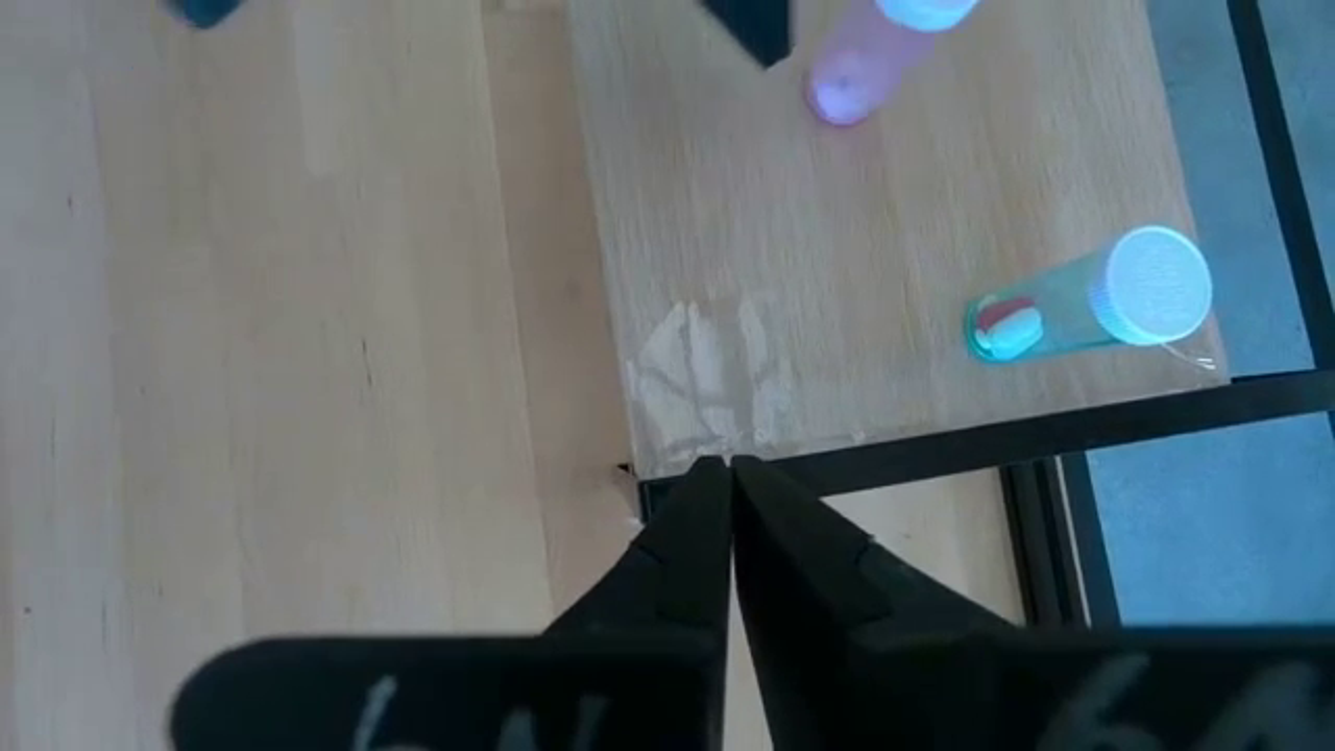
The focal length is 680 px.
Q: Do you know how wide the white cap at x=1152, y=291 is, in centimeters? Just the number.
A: 2.6
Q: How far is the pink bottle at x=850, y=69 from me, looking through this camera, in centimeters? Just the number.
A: 19.1
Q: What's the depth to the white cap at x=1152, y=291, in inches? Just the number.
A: 6.0
